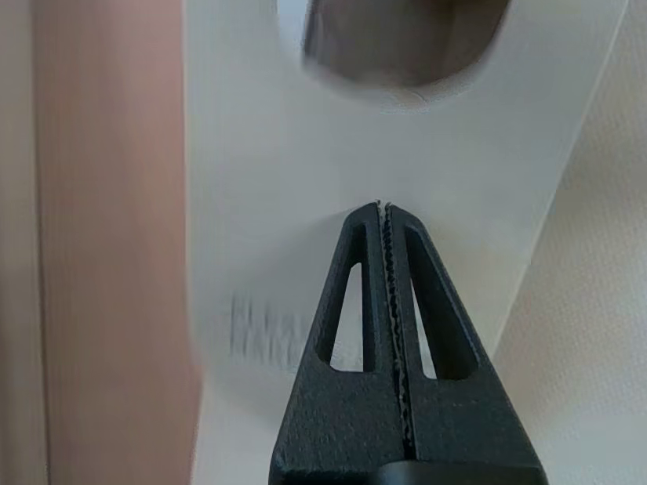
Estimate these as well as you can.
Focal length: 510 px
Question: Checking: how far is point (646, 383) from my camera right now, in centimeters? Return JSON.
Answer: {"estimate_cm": 11.6}

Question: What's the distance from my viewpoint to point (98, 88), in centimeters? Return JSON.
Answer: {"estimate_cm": 38.7}

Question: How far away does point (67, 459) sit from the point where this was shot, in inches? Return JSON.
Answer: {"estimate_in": 23.7}

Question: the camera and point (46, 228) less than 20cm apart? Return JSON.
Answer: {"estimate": false}

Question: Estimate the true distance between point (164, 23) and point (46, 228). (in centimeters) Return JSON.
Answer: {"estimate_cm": 28.0}

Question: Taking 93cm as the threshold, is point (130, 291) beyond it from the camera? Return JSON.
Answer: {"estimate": false}

